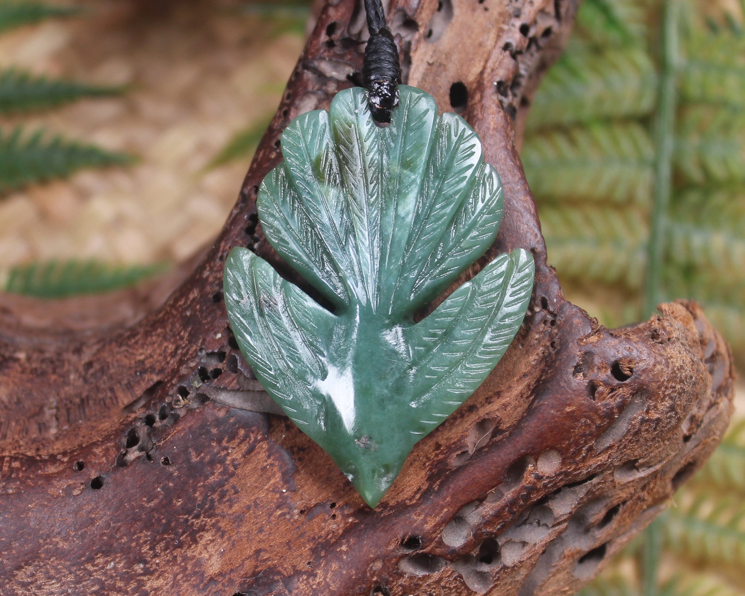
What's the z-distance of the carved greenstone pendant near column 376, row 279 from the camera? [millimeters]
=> 147 millimeters
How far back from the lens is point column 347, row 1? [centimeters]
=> 16.3 centimeters
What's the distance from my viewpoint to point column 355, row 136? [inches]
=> 5.9 inches
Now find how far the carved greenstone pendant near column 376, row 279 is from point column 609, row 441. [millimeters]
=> 39 millimeters
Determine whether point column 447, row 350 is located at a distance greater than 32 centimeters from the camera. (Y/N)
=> N
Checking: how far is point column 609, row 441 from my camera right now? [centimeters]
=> 14.7 centimeters
